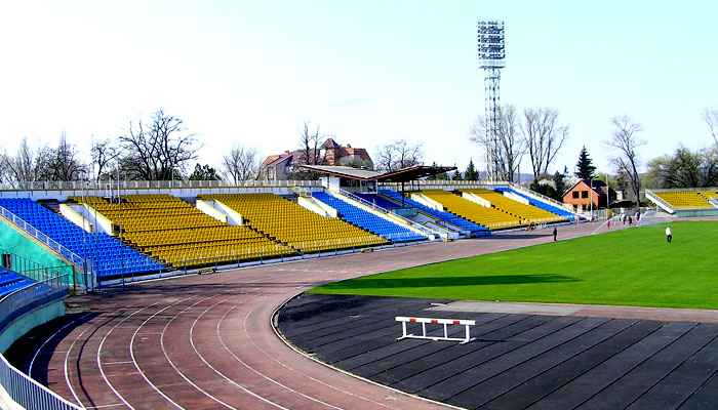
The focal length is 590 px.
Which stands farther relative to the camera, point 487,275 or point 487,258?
point 487,258

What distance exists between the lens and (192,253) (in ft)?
129

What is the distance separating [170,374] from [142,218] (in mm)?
30464

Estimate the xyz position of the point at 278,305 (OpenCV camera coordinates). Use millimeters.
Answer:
(-3432, 4306, 25062)

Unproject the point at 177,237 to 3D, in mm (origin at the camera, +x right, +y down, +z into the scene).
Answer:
(-12893, 2301, 41875)

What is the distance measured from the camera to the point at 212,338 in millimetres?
19266

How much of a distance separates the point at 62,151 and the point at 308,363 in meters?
69.7

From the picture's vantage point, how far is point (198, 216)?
47250 mm

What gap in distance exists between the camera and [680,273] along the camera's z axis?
2834 centimetres

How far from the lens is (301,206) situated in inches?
2307

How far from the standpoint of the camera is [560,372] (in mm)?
13914

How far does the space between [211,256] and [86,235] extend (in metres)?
7.91

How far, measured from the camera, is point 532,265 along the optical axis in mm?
34906

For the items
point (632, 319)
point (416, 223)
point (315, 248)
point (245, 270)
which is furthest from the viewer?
point (416, 223)

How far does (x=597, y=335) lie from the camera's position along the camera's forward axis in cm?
1719

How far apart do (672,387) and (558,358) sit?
10.1ft

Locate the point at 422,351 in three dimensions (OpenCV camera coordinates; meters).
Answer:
(1.78, 4.13, 16.61)

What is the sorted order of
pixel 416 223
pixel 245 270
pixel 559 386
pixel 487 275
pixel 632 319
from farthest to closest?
1. pixel 416 223
2. pixel 245 270
3. pixel 487 275
4. pixel 632 319
5. pixel 559 386

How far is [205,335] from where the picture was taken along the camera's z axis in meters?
19.7

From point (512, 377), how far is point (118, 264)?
27.8 m

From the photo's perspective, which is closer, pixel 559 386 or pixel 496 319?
pixel 559 386

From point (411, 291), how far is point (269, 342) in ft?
32.9

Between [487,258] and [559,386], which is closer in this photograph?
[559,386]
